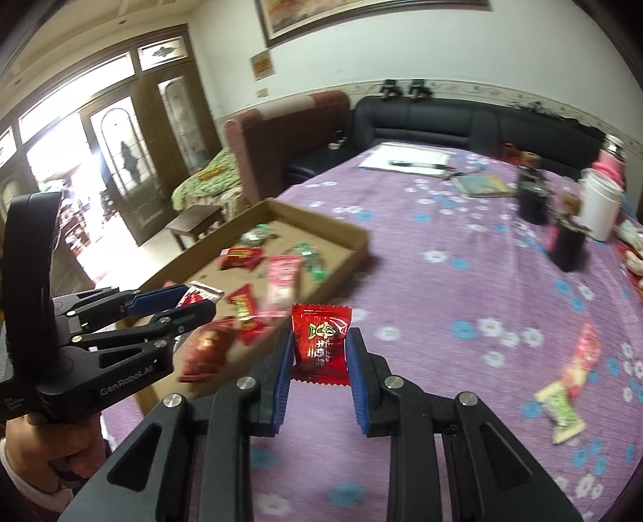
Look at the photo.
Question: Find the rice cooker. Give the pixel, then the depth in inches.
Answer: no rice cooker in view

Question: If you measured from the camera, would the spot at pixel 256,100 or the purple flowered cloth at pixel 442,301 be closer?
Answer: purple flowered cloth at pixel 442,301

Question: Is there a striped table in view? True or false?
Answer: false

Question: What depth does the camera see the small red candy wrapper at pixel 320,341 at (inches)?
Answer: 4.5

